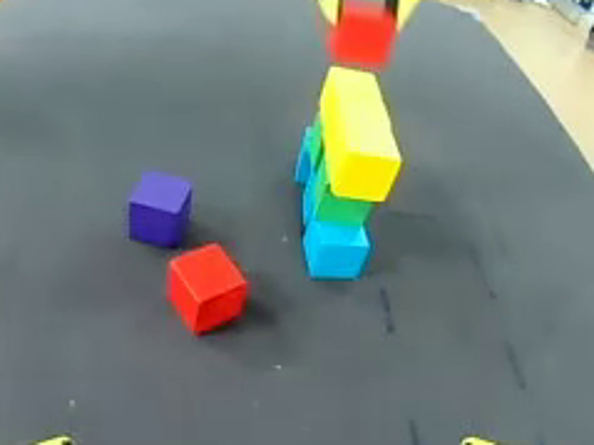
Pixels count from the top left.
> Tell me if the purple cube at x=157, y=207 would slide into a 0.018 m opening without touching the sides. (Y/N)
N
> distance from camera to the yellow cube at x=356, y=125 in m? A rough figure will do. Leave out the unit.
0.28
